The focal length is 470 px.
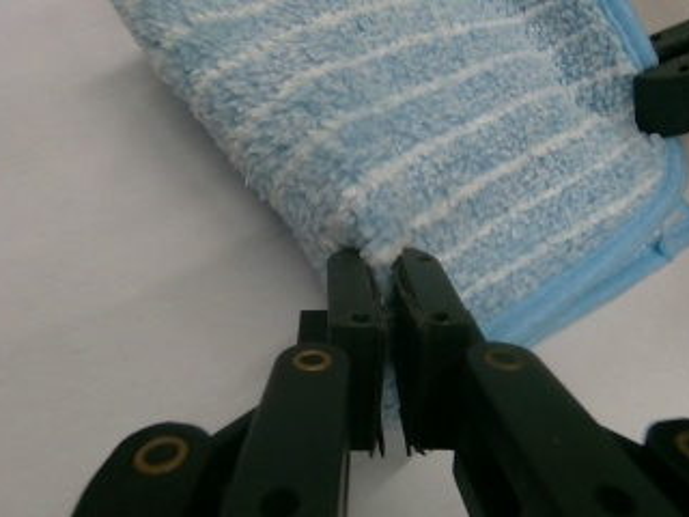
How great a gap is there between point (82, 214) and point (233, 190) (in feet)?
0.130

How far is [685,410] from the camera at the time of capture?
0.145m

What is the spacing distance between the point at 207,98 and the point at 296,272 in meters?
0.050

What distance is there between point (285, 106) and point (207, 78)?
1.8 centimetres

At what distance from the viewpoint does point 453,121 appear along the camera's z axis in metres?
0.128

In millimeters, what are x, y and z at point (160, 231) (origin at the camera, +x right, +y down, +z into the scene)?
(-49, -7, 123)

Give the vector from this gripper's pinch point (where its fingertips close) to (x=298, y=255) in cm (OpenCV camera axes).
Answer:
(-1.9, -0.8, 1.7)

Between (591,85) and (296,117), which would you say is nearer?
(296,117)

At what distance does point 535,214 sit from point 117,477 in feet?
0.375

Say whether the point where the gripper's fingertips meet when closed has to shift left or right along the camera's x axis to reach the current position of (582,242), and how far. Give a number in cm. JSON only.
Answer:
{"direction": "right", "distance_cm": 5.6}

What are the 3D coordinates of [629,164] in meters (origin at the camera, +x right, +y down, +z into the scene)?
(0.086, -0.028, 0.142)

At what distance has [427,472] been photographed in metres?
0.119

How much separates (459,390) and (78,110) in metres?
0.124

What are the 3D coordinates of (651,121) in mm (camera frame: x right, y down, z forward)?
(89, -40, 138)

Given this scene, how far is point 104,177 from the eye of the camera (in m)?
0.124

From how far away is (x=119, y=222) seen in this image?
12.1 centimetres

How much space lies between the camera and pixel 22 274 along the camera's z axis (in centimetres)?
11.1

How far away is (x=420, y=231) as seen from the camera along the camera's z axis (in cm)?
10.1

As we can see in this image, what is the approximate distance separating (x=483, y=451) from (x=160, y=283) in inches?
3.41

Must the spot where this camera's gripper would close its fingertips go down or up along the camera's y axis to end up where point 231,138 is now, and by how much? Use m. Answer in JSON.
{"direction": "up", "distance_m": 0.034}

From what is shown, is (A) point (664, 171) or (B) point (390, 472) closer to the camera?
(B) point (390, 472)

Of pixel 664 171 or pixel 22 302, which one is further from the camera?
pixel 664 171

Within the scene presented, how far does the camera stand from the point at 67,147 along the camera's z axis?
12.4cm

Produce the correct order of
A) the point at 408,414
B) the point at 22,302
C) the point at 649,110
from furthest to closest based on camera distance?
1. the point at 649,110
2. the point at 22,302
3. the point at 408,414

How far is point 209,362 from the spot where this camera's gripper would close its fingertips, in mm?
43

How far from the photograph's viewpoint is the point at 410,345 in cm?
8.2

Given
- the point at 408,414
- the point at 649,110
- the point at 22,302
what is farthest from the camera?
the point at 649,110
